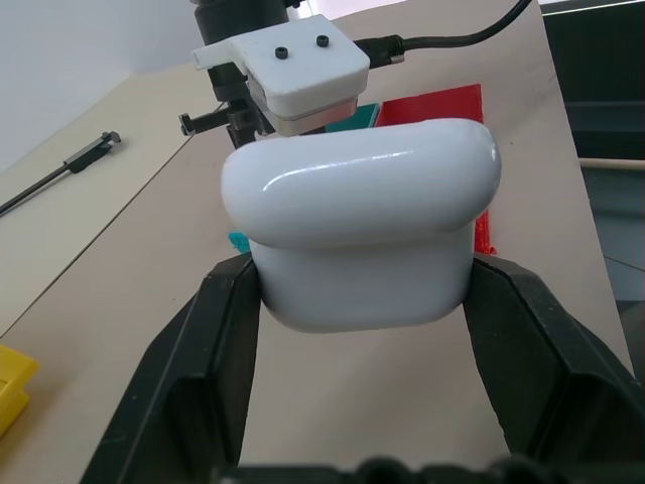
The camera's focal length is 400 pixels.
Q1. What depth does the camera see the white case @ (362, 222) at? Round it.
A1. The camera is 3 inches from the white case @ (362, 222).

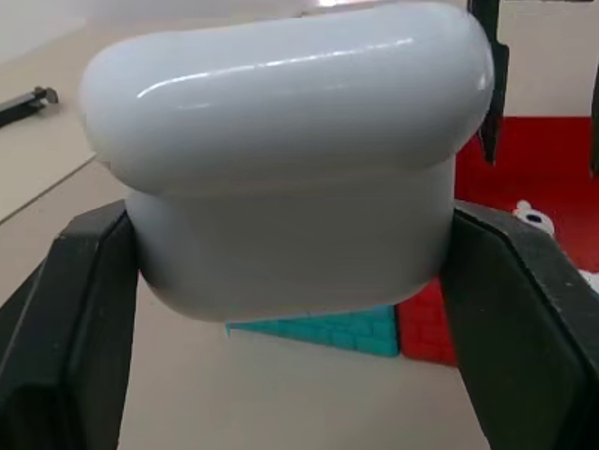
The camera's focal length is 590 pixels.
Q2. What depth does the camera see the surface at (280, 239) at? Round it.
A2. The camera is 3 inches from the surface at (280, 239).

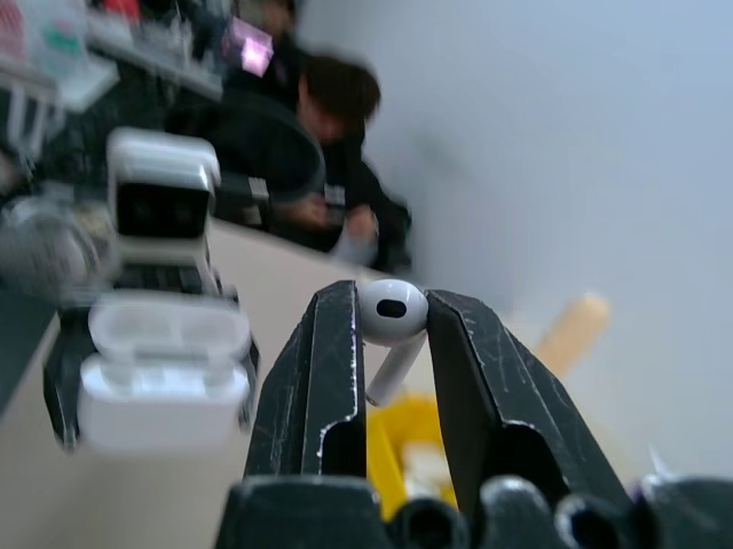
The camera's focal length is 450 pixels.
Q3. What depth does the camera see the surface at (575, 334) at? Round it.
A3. The camera is 25 inches from the surface at (575, 334).

